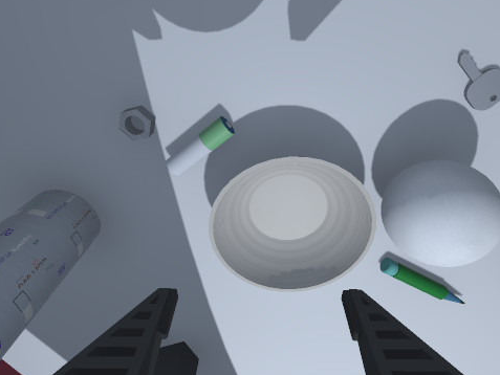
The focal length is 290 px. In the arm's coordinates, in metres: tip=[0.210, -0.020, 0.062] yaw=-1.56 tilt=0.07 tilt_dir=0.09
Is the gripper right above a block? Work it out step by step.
Block: pixel (175, 371)
Going straight down, the gripper lands at: (261, 173)
Error right in the picture ≈ -0.080 m
Error up in the picture ≈ -0.202 m
Picture right, in the arm's axes = (cos(yaw), sin(yaw)) = (cos(-1.56), sin(-1.56)) = (0.011, -1.000)
Picture up, in the arm's axes = (-sin(yaw), cos(yaw)) = (1.000, 0.011)
Move = error right × picture right + error up × picture up = -0.080 × (0.011, -1.000) + (-0.202) × (1.000, 0.011) = (-0.203, 0.078) m
New position = tip + move = (0.210, -0.020) + (-0.203, 0.078) = (0.007, 0.058) m
Distance to move = √((-0.203)² + 0.078²) = 0.217 m
Lined up (within 0.02 m)? 0.217 ≥ 0.02, so no
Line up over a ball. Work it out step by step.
Ball: pixel (443, 213)
Going straight down, the gripper lands at: (261, 173)
Error right in the picture ≈ 0.098 m
Error up in the picture ≈ 0.000 m
Picture right, in the arm's axes = (cos(yaw), sin(yaw)) = (cos(-1.56), sin(-1.56)) = (0.011, -1.000)
Picture up, in the arm's axes = (-sin(yaw), cos(yaw)) = (1.000, 0.011)
Move = error right × picture right + error up × picture up = 0.098 × (0.011, -1.000) + 0.000 × (1.000, 0.011) = (0.001, -0.098) m
New position = tip + move = (0.210, -0.020) + (0.001, -0.098) = (0.211, -0.118) m
Distance to move = √(0.001² + (-0.098)²) = 0.098 m
Lined up before the move (within 0.02 m)? 0.098 ≥ 0.02, so no
